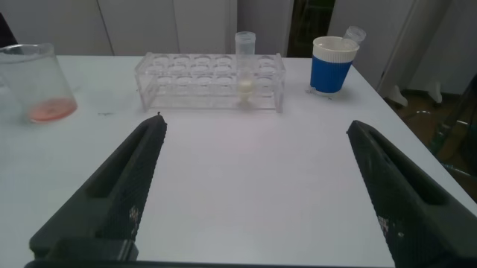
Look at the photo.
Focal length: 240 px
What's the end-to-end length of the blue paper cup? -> 0.104 metres
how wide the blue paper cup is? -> 0.061 metres
